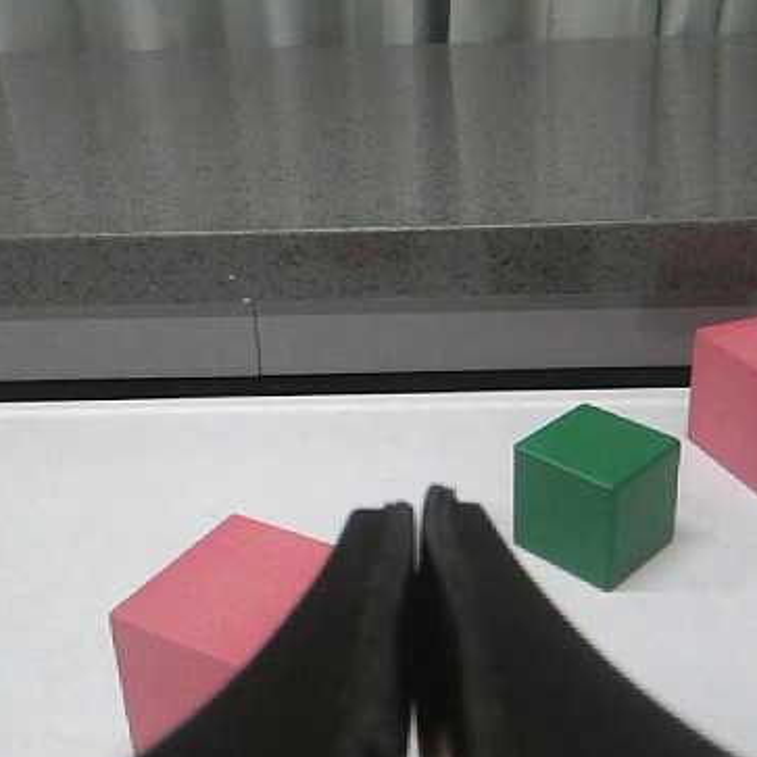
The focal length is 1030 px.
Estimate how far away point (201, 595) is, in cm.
31.6
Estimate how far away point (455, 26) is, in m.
1.105
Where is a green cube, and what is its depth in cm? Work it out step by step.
Position in the image: (595, 474)
Edges: (515, 464), (672, 526)
Span in pixels = √((672 - 515)² + (526 - 464)²) = 169 px
Real span ≈ 7.1 cm
Distance = focal length · real span / span in pixels = 1030 · 7.1 / 169 = 43.3 cm
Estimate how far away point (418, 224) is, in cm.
52.5
